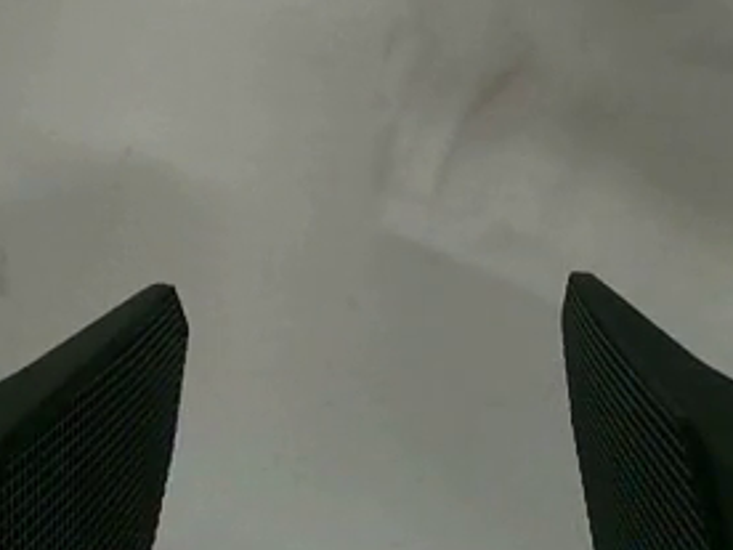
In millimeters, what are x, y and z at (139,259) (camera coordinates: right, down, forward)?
(-62, -5, 290)

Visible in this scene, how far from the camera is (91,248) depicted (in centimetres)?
29.8

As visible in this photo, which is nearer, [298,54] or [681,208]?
[681,208]

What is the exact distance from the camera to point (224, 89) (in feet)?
0.799

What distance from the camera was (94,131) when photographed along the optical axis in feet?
0.902

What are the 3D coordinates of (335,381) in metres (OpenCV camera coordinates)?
(-0.008, 0.026, 0.269)

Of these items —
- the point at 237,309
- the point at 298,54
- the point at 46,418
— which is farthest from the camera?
the point at 237,309

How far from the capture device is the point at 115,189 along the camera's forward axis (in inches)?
11.06

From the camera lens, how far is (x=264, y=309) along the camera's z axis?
0.271 meters

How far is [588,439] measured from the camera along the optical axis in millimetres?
132

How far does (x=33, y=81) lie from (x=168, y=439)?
0.546ft

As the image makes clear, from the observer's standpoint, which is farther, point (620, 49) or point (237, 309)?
point (237, 309)

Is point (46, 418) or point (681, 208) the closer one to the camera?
point (46, 418)

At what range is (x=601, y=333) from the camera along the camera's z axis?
4.76 inches

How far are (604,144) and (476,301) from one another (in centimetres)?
5.1

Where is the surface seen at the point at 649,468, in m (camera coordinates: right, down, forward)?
(0.026, 0.018, 0.098)

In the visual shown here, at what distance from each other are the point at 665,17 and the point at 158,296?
10.1cm

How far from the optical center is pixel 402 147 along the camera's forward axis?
0.223 metres

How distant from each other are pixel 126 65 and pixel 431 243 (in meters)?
0.091

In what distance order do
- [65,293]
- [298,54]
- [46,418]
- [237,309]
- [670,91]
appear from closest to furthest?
[46,418] → [670,91] → [298,54] → [237,309] → [65,293]

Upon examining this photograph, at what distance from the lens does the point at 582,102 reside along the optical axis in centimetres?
19.5

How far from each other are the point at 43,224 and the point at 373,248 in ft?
0.377

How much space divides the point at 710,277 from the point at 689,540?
0.402ft
